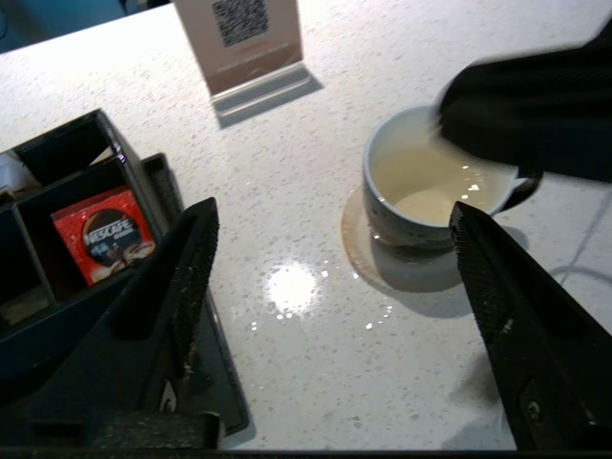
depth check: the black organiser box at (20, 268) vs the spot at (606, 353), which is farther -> The black organiser box at (20, 268)
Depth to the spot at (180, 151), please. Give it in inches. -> Approx. 15.7 in
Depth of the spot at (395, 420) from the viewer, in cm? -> Approx. 29.1 cm
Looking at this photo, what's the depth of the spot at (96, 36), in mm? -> Approx. 476 mm
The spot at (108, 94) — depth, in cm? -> Approx. 43.6 cm
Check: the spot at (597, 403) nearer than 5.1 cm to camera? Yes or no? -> No
